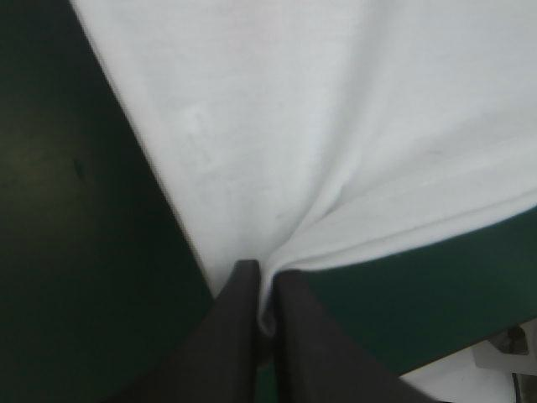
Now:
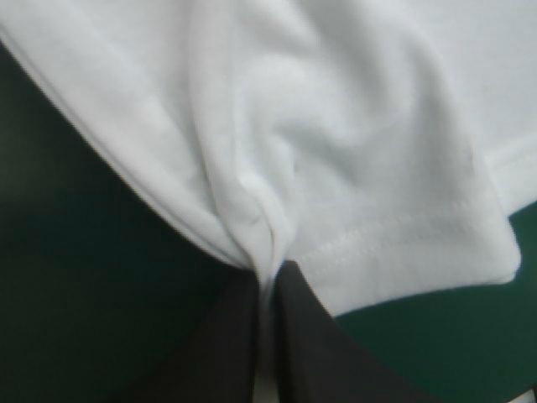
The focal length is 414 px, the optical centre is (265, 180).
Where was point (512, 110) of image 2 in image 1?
[446, 146]
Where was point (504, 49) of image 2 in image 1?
[441, 108]
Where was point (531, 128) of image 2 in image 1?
[459, 159]
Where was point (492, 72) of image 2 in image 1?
[433, 122]
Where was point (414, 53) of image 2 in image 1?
[381, 108]
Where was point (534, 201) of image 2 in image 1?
[462, 206]
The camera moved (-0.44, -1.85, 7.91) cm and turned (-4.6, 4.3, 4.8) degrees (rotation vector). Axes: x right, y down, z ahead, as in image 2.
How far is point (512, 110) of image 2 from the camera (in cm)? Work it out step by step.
Match in image 1: (446, 146)
Lens distortion: small
Without the rotation = (446, 146) rotated by (4.6, -4.3, -4.8) degrees = (407, 100)
Parallax in x = 407 - 512 = -105 px
Pixels from centre = 407 - 265 = 142 px
Depth = (focal length × move right - pixels from centre × move ahead) / parallax = (414 × (-0.44) - 142 × 7.91) / (-105) = (-182.16 - 1123.22) / (-105) = -1305.38 / (-105) = 12.4 cm
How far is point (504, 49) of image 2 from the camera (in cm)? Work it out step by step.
Match in image 1: (441, 108)
Lens distortion: small
Without the rotation = (441, 108) rotated by (4.6, -4.3, -4.8) degrees = (400, 63)
Parallax in x = 400 - 504 = -104 px
Pixels from centre = 400 - 265 = 135 px
Depth = (focal length × move right - pixels from centre × move ahead) / parallax = (414 × (-0.44) - 135 × 7.91) / (-104) = (-182.16 - 1067.85) / (-104) = -1250.01 / (-104) = 12.0 cm
